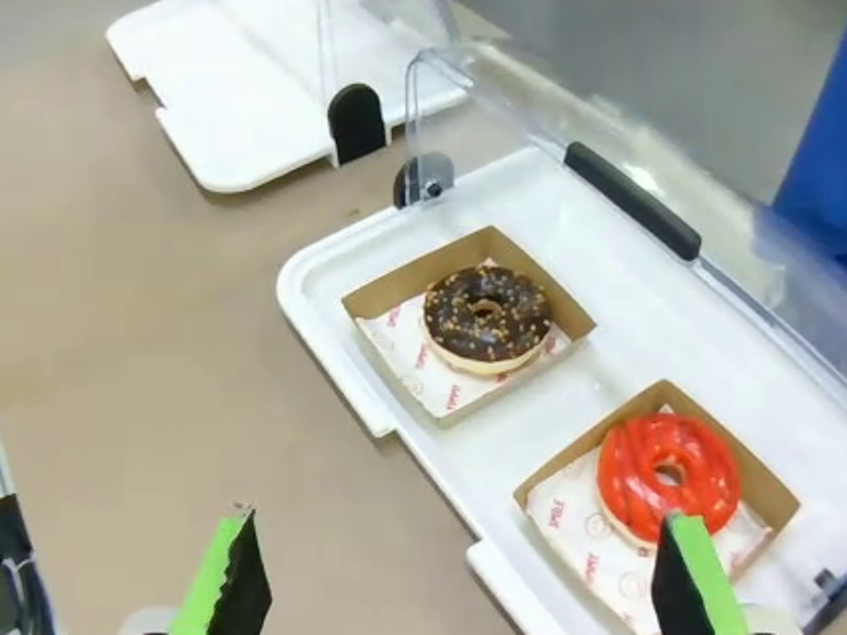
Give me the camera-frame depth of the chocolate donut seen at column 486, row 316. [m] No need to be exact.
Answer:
0.52 m.
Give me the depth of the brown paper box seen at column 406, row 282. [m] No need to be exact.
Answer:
0.55 m.
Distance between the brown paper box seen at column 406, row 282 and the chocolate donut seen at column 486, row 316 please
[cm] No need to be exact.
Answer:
7 cm.
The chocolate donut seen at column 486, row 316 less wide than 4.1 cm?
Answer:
No.
